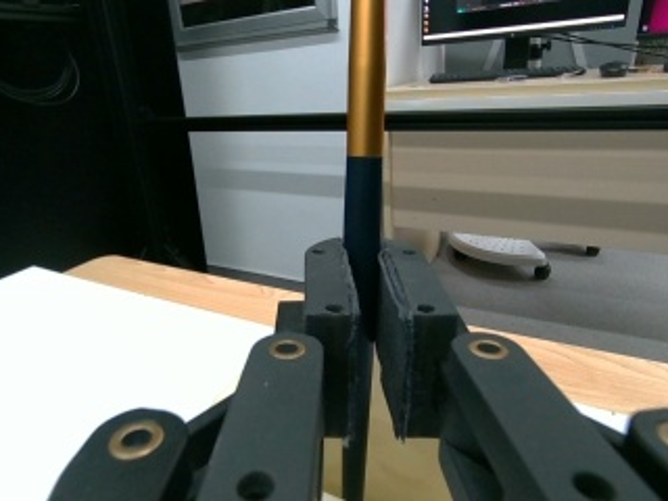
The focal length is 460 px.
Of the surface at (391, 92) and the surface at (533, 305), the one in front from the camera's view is the surface at (391, 92).
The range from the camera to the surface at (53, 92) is 4.2 feet.
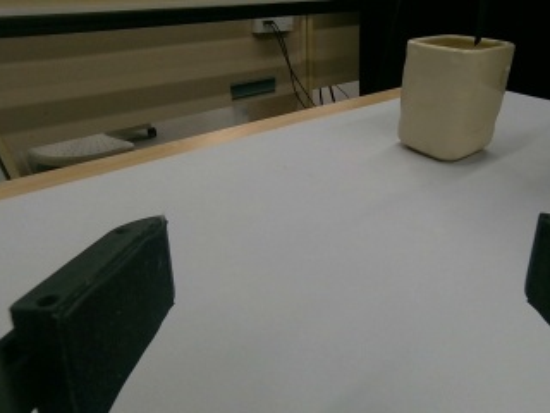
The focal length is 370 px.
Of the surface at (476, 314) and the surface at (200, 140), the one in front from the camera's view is the surface at (476, 314).
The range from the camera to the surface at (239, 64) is 4.9 feet.
